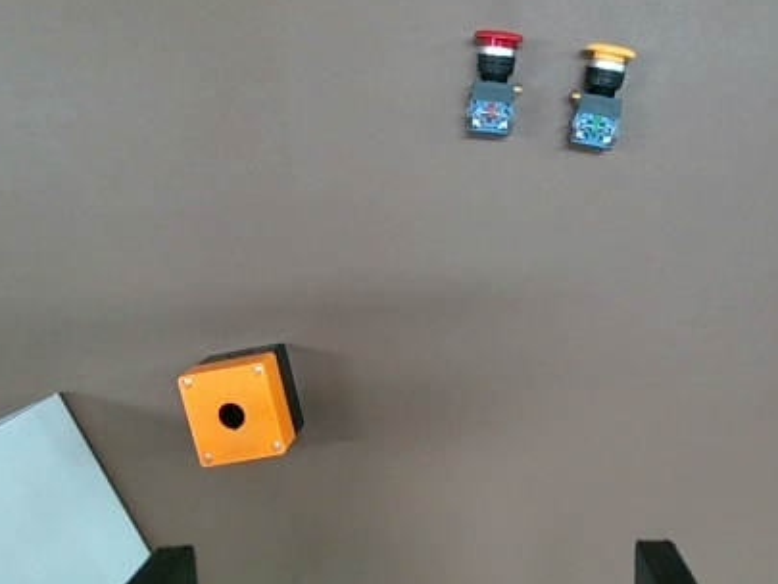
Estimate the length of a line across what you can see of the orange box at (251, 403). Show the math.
True size: about 8.8 cm
Edges: (188, 419), (297, 393)
Size in pixels = sqrt((297 - 188)^2 + (419 - 393)^2) = 112 px
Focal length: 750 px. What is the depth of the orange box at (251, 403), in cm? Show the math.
Depth = focal length * true size / size in pixels = 750 * 8.8 / 112 = 58.9 cm
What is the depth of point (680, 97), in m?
0.587
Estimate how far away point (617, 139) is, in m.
0.595
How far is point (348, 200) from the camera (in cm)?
61.4
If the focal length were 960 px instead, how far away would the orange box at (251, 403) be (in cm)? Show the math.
Depth = focal length * true size / size in pixels = 960 * 8.8 / 112 = 75.4 cm
